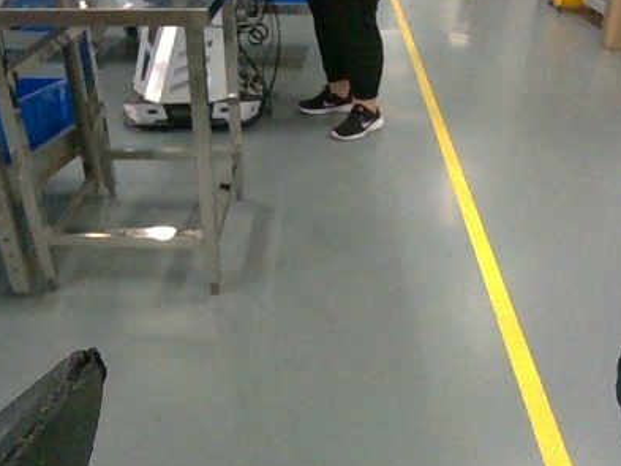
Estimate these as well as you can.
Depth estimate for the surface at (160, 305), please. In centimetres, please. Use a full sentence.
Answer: The surface at (160, 305) lies at roughly 176 centimetres from the camera.
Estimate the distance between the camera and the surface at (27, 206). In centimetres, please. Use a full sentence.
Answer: Measured from the camera, the surface at (27, 206) is 167 centimetres away.
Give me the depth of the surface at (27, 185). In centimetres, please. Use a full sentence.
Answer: The surface at (27, 185) is at a depth of 165 centimetres.
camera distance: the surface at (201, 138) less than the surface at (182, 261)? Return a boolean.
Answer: True
